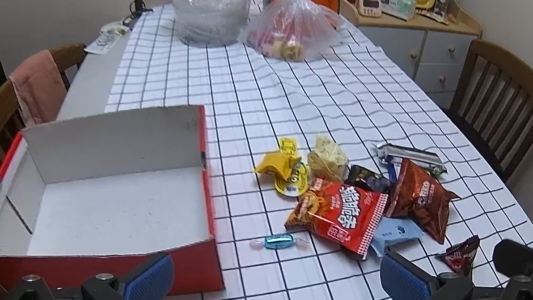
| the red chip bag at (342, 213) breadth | 103 mm |
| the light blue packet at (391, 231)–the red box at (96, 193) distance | 411 mm |
